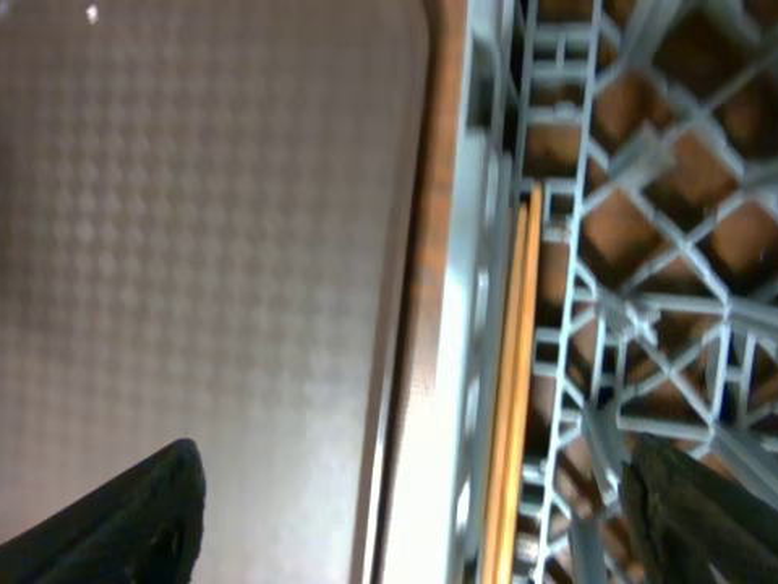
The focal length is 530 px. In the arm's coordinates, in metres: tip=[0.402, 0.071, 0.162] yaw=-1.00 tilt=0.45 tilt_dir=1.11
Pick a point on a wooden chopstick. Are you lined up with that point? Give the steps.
Wooden chopstick: at (521, 373)
Going straight down, the gripper lands at: (461, 392)
Gap right in the picture ≈ 0.016 m
Gap up in the picture ≈ -0.009 m (as if seen from straight overhead; perspective puts the point's pixel above the landing spot)
Picture right, in the arm's axes = (cos(yaw), sin(yaw)) = (cos(-1.00), sin(-1.00)) = (0.540, -0.841)
Picture up, in the arm's axes = (-sin(yaw), cos(yaw)) = (0.841, 0.540)
Move = gap right × picture right + gap up × picture up = 0.016 × (0.540, -0.841) + (-0.009) × (0.841, 0.540) = (0.001, -0.018) m
New position = tip + move = (0.402, 0.071) + (0.001, -0.018) = (0.403, 0.053) m
Distance to move = √(0.001² + (-0.018)²) = 0.018 m
Lined up (within 0.02 m)? 0.018 < 0.02, so yes
